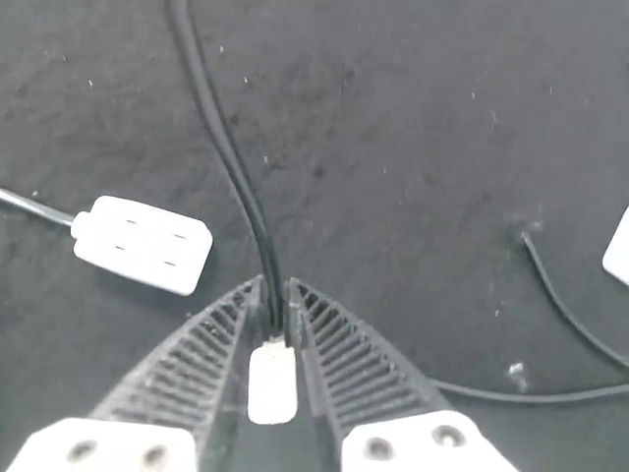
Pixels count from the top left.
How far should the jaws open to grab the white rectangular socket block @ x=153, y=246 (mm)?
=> 30 mm
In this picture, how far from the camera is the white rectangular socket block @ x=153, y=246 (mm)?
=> 181 mm
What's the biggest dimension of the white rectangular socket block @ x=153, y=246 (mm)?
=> 56 mm
